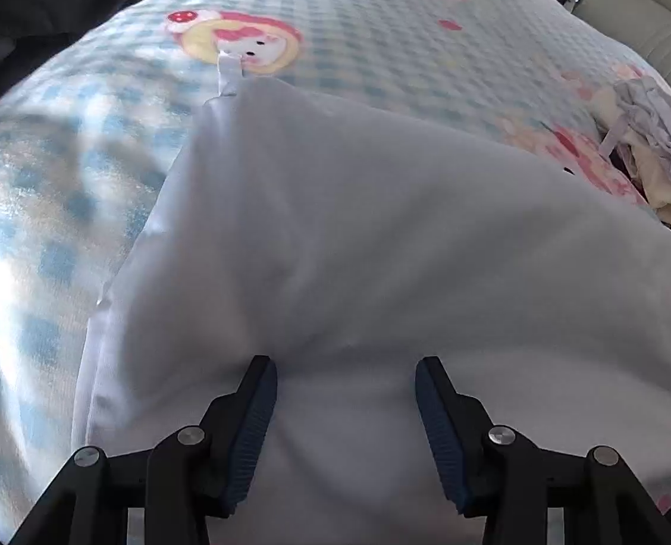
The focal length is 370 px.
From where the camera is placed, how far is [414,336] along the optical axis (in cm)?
12.4

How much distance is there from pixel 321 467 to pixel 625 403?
0.14 meters

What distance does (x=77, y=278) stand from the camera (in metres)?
0.10

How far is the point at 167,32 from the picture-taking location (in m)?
0.23

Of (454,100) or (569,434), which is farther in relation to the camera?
(454,100)

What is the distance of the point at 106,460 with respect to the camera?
0.212 feet

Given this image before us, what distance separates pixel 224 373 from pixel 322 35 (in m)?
0.29

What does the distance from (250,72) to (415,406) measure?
22.0 cm

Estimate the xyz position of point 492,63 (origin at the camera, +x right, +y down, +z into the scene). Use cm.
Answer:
(18.6, -24.9, 35.5)

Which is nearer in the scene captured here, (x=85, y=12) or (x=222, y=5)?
(x=85, y=12)

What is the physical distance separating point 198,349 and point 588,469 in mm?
110

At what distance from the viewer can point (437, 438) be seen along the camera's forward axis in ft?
0.29

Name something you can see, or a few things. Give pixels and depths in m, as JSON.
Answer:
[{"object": "bed", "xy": [382, 14], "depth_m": 0.355}]

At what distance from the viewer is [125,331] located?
9.5 centimetres

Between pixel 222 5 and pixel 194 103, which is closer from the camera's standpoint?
pixel 194 103

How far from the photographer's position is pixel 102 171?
0.433 ft

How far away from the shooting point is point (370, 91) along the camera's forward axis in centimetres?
23.2

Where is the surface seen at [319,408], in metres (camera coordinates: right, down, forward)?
(-0.005, 0.043, 0.110)
